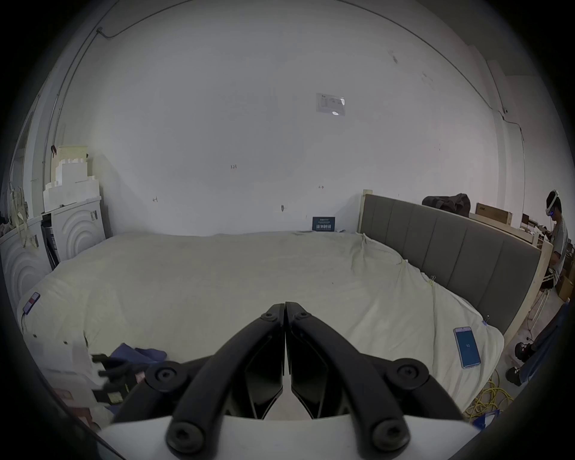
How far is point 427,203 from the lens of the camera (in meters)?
0.77

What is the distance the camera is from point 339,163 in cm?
114.9

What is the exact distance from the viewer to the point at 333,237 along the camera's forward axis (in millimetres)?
1056

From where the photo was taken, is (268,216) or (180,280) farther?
(268,216)

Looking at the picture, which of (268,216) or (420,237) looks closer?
(420,237)

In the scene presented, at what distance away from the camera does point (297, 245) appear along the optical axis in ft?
3.11

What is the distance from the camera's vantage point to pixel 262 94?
3.059ft

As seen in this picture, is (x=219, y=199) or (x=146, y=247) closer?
(x=146, y=247)

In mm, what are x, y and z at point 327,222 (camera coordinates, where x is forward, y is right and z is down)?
(1262, 297, -64)

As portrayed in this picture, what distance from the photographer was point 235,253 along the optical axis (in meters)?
0.83

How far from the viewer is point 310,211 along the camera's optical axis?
1222 mm

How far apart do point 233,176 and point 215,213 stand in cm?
28.7

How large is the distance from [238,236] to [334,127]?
1028 millimetres

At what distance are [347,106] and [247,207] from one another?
108.5 centimetres

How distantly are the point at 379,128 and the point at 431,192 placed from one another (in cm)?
90.0

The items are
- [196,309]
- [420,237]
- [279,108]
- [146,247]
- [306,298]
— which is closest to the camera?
[196,309]

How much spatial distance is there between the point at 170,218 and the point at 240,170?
2.132 feet

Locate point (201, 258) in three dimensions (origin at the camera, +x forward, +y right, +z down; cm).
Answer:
(75.5, -42.0, 13.4)

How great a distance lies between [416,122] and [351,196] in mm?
1075

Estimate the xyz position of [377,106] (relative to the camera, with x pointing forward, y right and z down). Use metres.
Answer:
(1.036, 0.746, -1.028)

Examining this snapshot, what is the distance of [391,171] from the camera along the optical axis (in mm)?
1212

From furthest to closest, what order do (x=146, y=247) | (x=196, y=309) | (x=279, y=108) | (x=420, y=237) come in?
(x=279, y=108) → (x=146, y=247) → (x=420, y=237) → (x=196, y=309)

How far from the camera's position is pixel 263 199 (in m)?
1.16
